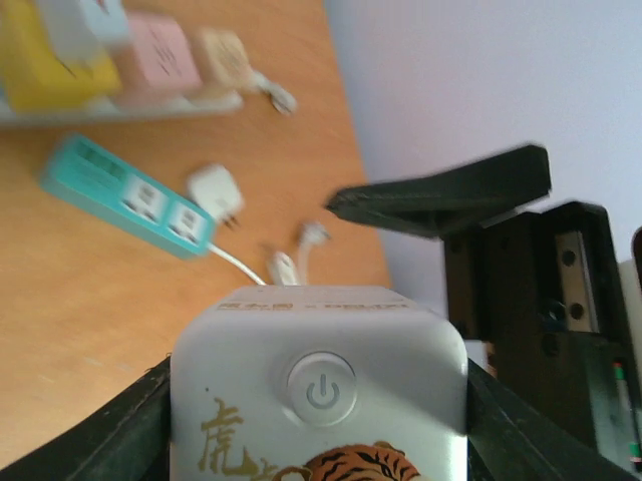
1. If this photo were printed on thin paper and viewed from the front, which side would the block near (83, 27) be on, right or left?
Left.
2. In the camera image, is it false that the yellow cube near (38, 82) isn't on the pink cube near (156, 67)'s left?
Yes.
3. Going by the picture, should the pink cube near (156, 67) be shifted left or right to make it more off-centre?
Left.
